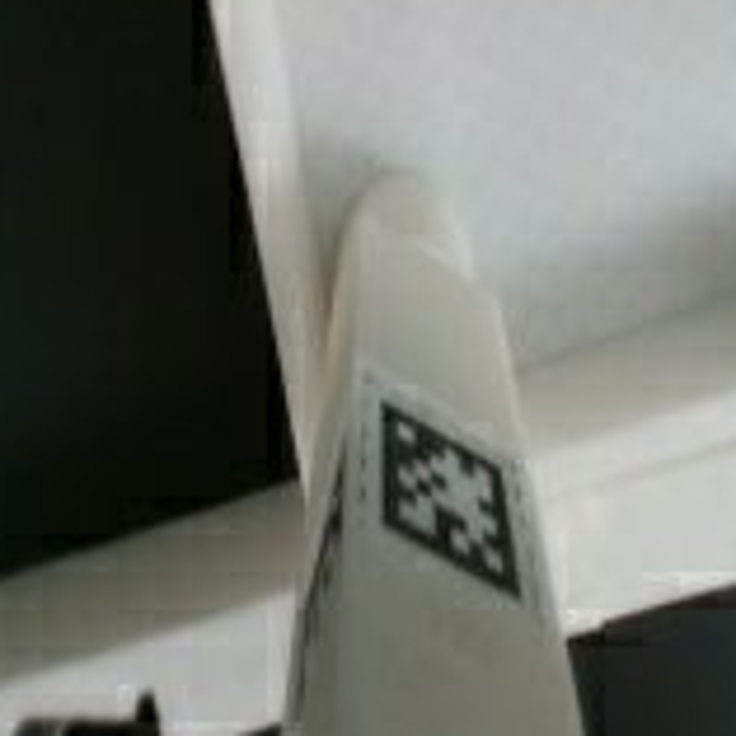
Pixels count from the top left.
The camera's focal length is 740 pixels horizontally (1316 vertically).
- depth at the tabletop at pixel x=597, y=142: 172 mm
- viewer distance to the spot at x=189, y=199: 180 mm
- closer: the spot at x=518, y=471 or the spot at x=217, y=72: the spot at x=518, y=471
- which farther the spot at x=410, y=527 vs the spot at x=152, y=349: the spot at x=152, y=349
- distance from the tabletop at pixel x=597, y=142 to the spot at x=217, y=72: 89 mm
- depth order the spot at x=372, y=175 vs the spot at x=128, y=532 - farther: the spot at x=128, y=532
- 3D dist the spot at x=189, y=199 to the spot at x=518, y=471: 98 mm
